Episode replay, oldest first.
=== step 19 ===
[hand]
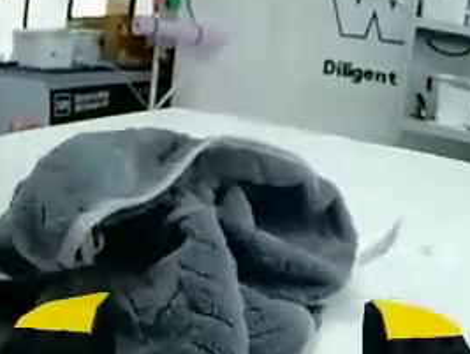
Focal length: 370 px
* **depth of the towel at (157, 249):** 211 mm
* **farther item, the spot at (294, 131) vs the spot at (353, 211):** The spot at (294, 131)
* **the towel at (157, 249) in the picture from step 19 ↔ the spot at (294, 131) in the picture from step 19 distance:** 818 mm
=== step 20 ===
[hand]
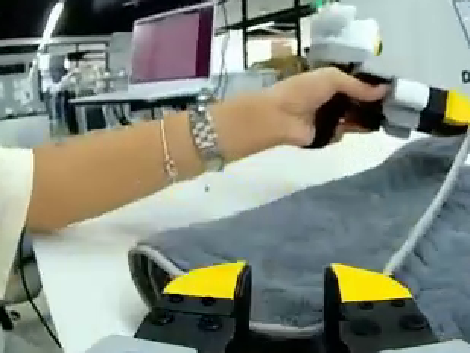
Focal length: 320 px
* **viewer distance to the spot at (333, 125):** 302 mm
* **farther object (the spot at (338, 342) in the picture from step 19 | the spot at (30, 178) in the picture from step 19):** The spot at (338, 342) in the picture from step 19
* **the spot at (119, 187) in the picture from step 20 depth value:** 268 mm
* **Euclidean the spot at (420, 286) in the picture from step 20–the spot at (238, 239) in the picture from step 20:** 105 mm
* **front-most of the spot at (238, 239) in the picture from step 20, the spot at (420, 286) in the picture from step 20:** The spot at (420, 286) in the picture from step 20
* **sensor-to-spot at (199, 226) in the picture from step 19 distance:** 198 mm
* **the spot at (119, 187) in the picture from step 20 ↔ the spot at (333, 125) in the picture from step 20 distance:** 209 mm
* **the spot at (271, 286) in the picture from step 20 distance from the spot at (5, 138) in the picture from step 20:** 3595 mm
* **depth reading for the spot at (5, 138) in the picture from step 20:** 2750 mm
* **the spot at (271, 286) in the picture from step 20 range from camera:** 146 mm
